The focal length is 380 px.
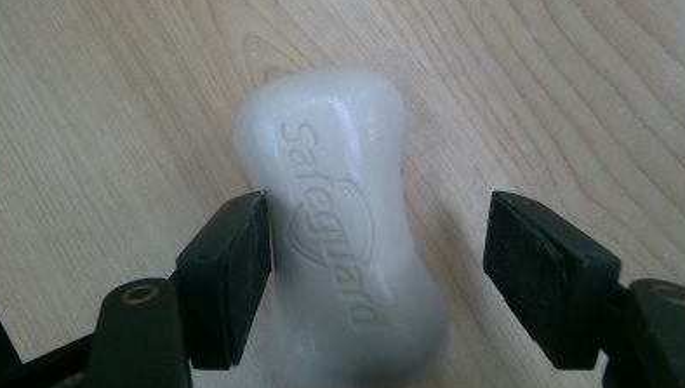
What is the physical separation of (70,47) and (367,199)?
0.129 metres

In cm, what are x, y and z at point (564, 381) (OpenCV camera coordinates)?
(7.0, 5.9, 11.6)

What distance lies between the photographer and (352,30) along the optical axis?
133 millimetres

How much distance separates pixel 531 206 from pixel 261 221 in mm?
61

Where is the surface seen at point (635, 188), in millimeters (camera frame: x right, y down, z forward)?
(95, -2, 120)

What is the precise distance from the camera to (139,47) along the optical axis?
0.456 feet

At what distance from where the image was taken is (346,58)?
0.434 feet

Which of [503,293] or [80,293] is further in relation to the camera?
[80,293]

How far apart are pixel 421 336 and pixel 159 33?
5.36 inches

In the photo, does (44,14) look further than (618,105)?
Yes

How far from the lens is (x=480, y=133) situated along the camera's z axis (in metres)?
0.126

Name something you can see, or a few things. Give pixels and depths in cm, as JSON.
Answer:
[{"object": "white soap bar", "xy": [338, 234], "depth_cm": 9.6}]

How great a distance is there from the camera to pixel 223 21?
0.451ft

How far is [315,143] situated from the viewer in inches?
3.88

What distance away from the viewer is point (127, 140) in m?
0.136

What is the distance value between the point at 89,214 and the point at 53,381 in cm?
9.0

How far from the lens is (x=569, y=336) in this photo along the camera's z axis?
2.64 inches

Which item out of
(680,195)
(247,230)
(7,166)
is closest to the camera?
(247,230)
